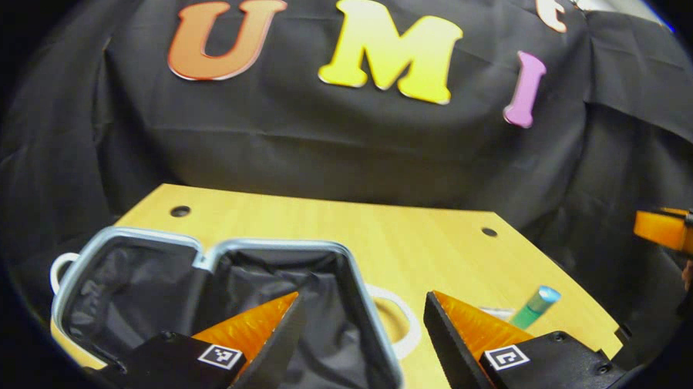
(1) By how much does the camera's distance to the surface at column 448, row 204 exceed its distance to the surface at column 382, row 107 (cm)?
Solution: 15.7 centimetres
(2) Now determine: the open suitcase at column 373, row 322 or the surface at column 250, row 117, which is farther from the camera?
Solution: the surface at column 250, row 117
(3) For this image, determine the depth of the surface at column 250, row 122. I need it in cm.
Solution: 56.0 centimetres
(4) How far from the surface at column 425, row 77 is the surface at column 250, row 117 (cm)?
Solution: 45.2 centimetres
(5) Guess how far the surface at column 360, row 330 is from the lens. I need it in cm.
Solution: 26.7 centimetres
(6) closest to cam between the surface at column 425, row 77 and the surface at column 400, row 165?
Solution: the surface at column 425, row 77
